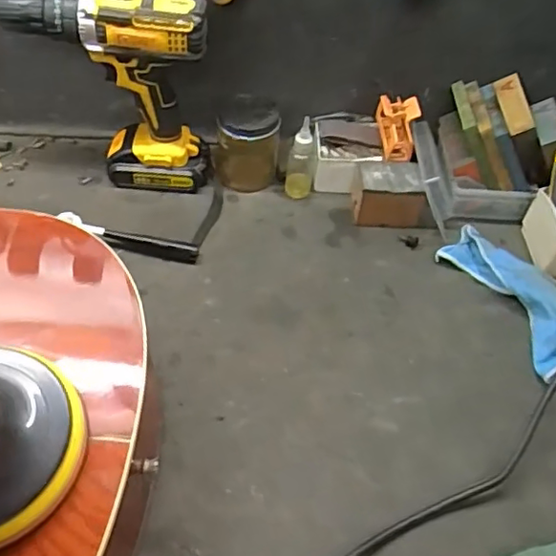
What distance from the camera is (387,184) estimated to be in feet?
2.05

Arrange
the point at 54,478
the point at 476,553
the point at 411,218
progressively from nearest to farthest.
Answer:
the point at 54,478, the point at 476,553, the point at 411,218

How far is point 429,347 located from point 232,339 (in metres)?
0.19

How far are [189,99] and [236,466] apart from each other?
16.56 inches

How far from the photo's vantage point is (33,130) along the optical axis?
714mm

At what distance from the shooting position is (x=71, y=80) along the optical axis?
2.178 ft

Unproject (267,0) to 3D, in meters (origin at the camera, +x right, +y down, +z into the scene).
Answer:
(-0.011, -0.283, 0.593)

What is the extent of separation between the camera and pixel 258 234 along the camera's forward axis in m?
0.65

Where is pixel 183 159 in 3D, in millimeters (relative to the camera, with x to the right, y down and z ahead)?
(-105, -133, 651)

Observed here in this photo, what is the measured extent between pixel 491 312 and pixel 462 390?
101mm

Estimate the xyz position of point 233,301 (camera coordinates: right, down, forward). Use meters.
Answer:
(-0.045, 0.024, 0.585)

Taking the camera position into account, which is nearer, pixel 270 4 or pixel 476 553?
pixel 476 553

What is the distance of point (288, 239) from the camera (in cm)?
64.0

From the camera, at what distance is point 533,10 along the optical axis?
0.59 metres

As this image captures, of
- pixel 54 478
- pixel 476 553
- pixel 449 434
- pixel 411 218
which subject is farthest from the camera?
pixel 411 218

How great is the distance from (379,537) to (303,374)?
0.15 m

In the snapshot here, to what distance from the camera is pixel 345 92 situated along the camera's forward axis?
0.68 metres

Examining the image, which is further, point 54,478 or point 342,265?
point 342,265

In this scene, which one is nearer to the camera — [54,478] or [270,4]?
[54,478]

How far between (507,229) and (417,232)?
0.11m

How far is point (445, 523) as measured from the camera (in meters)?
0.46

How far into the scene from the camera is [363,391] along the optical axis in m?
0.53

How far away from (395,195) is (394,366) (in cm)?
19.2
